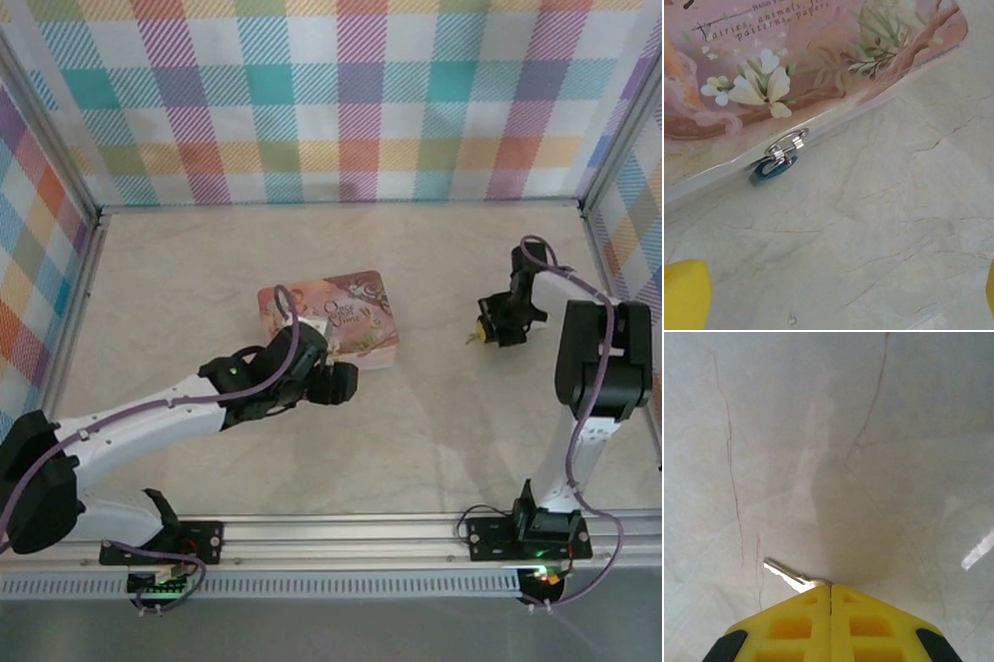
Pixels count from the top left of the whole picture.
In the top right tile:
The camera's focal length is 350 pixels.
how far left or right do the fingers have to go to be in line with the pink storybook-print box at (745, 40)
Answer in cm. Left by 4.5 centimetres
How much farther forward along the gripper's axis is the small blue padlock at (773, 165) than the fingertips, in cm? 8.3 centimetres
is the small blue padlock at (773, 165) more right than the gripper fingers
Answer yes or no. No
Along the approach vector, what's the offset from the TCP to the pink storybook-print box at (745, 40), in cm? 8.9 centimetres
